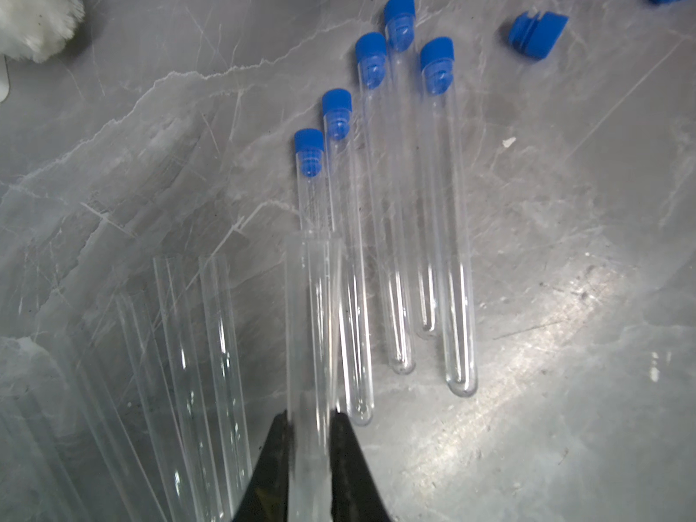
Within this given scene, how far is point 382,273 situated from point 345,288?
2.1 cm

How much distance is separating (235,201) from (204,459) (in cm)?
14.2

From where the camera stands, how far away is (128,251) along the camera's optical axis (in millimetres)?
174

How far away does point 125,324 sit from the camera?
0.172 meters

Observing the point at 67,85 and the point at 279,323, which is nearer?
the point at 279,323

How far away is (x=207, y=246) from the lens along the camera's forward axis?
6.62 inches

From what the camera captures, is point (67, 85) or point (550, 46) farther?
point (67, 85)

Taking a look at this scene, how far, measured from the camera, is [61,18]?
0.149m

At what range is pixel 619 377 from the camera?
0.468 feet

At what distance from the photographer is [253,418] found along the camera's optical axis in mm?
160

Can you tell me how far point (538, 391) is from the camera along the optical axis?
146mm

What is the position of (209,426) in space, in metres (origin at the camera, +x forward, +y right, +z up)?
(0.162, -0.081, -0.090)

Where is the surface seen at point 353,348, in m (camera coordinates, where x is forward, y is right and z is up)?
(0.156, 0.002, -0.043)

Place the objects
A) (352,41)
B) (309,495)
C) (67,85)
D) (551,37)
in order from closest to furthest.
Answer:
(309,495) < (551,37) < (352,41) < (67,85)

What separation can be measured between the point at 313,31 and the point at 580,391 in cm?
22.1

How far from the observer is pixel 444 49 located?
14.6 cm

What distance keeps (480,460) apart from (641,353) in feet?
0.276

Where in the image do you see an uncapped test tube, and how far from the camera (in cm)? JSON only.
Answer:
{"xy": [310, 316], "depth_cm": 15.9}
